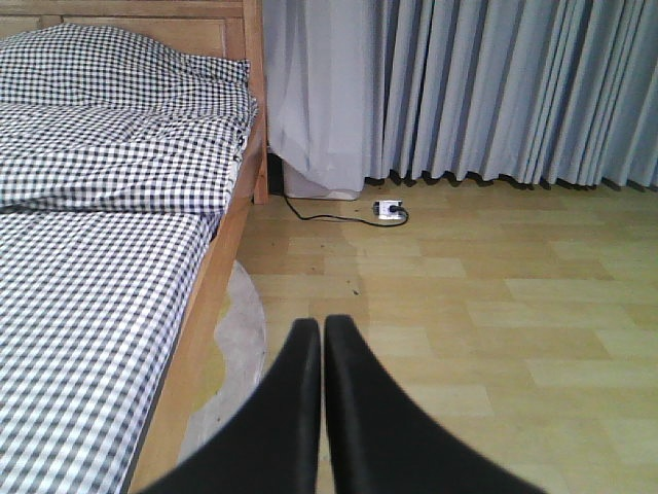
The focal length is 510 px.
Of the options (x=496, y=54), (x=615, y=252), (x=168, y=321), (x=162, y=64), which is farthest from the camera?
(x=496, y=54)

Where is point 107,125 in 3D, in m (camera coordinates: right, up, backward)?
(-0.523, 0.249, -1.275)

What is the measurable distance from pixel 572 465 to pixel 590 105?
5.121 ft

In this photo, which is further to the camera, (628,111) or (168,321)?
(628,111)

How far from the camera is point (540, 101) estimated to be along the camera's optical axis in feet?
6.984

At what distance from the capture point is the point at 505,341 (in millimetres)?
1458

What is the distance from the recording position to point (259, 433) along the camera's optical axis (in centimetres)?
8.0

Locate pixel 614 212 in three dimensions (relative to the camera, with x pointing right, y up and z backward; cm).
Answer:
(124.3, 5.3, -215.1)

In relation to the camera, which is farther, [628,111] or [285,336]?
[628,111]

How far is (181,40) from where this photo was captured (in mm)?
1837

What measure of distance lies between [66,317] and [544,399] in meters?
1.108

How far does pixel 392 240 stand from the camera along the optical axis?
1928 mm

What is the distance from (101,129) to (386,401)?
1.295 m

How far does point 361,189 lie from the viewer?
7.090ft

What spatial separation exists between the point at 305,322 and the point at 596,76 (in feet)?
7.722

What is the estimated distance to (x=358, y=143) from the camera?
6.775ft

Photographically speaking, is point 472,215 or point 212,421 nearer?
point 212,421

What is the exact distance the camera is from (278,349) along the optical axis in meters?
1.409

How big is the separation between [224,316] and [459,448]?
1481mm

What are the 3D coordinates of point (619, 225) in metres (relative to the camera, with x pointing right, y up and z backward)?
(1.207, -0.003, -2.054)

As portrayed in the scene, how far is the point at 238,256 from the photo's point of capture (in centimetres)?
180.5

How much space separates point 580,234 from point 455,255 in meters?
0.547

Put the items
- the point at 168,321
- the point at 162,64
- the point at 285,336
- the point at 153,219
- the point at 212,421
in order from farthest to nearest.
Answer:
the point at 162,64 > the point at 285,336 > the point at 212,421 > the point at 153,219 > the point at 168,321
